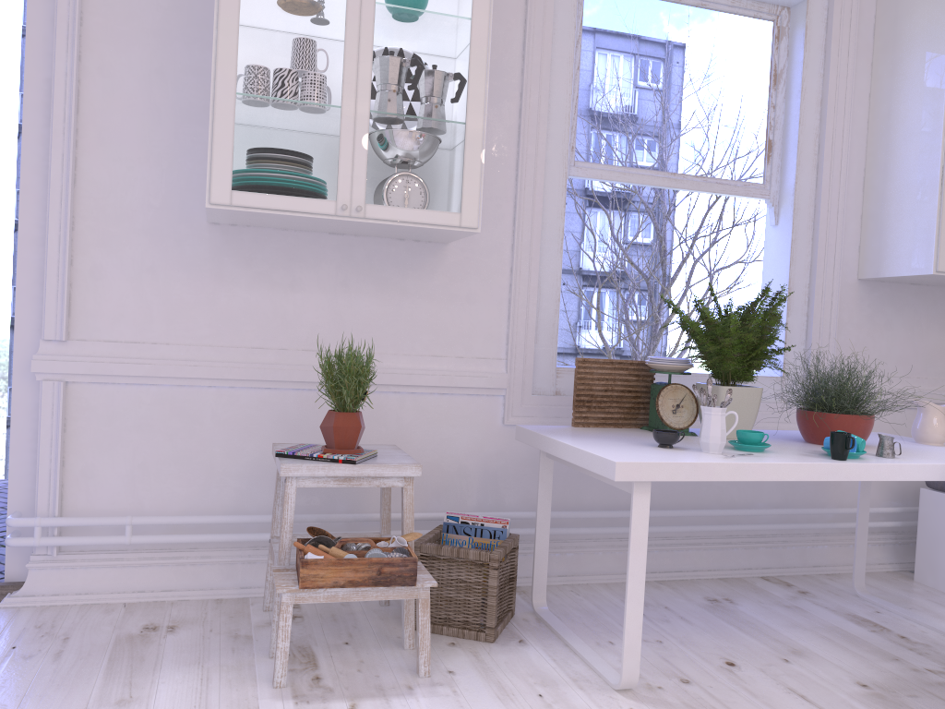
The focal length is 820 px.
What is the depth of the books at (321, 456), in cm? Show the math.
Edges: (276, 449), (374, 457)
Physical size ≈ 28.6 cm
Size in pixels = √((374 - 276)² + (457 - 449)²) = 98 px
Depth = focal length × physical size / size in pixels = 820 × 28.6 / 98 = 239.3 cm
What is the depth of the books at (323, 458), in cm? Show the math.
Edges: (275, 456), (377, 454)
Physical size ≈ 29.9 cm
Size in pixels = √((377 - 275)² + (456 - 454)²) = 102 px
Depth = focal length × physical size / size in pixels = 820 × 29.9 / 102 = 240.4 cm
